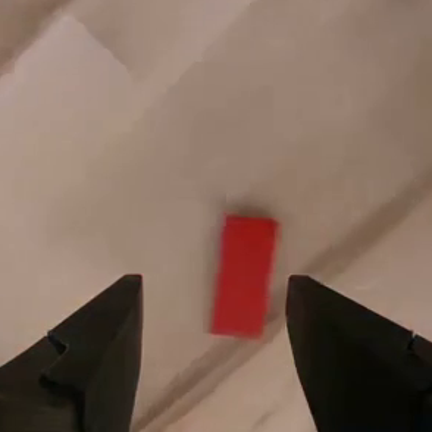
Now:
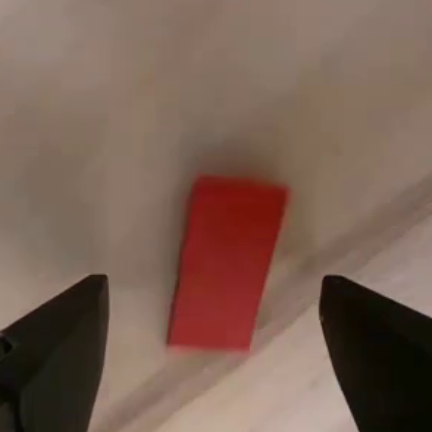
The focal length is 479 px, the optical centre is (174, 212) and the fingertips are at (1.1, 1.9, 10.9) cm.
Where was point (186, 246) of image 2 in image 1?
[219, 262]
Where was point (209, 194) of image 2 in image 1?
[232, 227]
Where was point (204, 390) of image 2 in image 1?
[236, 369]
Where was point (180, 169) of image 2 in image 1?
[214, 211]
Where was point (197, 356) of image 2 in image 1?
[231, 341]
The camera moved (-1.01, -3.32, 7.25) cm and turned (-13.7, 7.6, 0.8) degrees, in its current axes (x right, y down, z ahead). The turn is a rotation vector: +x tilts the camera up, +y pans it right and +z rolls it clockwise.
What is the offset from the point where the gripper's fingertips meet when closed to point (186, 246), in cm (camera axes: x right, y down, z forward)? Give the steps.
In image 1: (219, 262)
Lens distortion: small
With the camera's turn undone = (219, 262) rotated by (13.7, -7.6, -0.8) degrees = (155, 147)
Parallax in y = 147 - 246 = -99 px
Pixels from centre = 147 - 212 = -65 px
Depth = (focal length * move down - pixels from centre * move ahead) / parallax = (479 * (-3.32) - (-65) * 7.25) / (-99) = (-1590.28 - (-471.25)) / (-99) = -1119.03 / (-99) = 11.3 cm
Right of the camera = (x - centre x) * depth / focal length = (186 - 174) * 11.3 / 479 = 0.3 cm
Down from the camera = (y - centre y) * depth / focal length = (246 - 212) * 11.3 / 479 = 0.8 cm
From the fingertips = (right, down, depth) - fingertips = (0.3, 0.8, 11.3) - (1.1, 1.9, 10.9) = (-0.8, -1.1, 0.4) cm
Between the fingers? maybe
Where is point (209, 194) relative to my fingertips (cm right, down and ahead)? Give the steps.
In image 1: (232, 227)
Lens distortion: small
With the camera's turn undone = (232, 227) rotated by (13.7, -7.6, -0.8) degrees = (168, 111)
Parallax in y = 111 - 194 = -83 px
Pixels from centre = 111 - 212 = -101 px
Depth = (focal length * move down - pixels from centre * move ahead) / parallax = (479 * (-3.32) - (-101) * 7.25) / (-83) = (-1590.28 - (-732.25)) / (-83) = -858.03 / (-83) = 10.3 cm
Right of the camera = (x - centre x) * depth / focal length = (209 - 174) * 10.3 / 479 = 0.8 cm
Down from the camera = (y - centre y) * depth / focal length = (194 - 212) * 10.3 / 479 = -0.4 cm
From the fingertips = (right, down, depth) - fingertips = (0.8, -0.4, 10.3) - (1.1, 1.9, 10.9) = (-0.3, -2.3, -0.6) cm
Between the fingers? no
